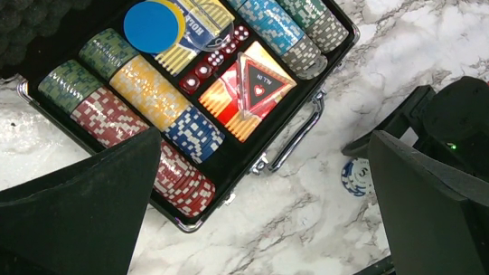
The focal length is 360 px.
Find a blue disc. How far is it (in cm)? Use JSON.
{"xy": [151, 25], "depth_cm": 33.8}
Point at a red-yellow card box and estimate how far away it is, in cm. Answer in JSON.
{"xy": [230, 107], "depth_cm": 37.0}
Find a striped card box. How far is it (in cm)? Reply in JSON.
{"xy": [202, 9], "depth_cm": 36.6}
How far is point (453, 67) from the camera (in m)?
0.53
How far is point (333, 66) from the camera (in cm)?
40.9
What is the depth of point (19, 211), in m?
0.07
